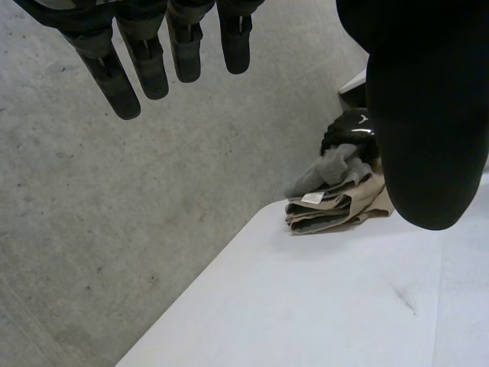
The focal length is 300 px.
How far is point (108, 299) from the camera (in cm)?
59.9
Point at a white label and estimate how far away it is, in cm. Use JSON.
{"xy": [313, 198], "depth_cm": 62.8}
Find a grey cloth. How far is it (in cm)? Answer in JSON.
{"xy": [338, 168], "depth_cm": 57.2}
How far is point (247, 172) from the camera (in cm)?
98.2
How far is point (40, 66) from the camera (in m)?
0.61
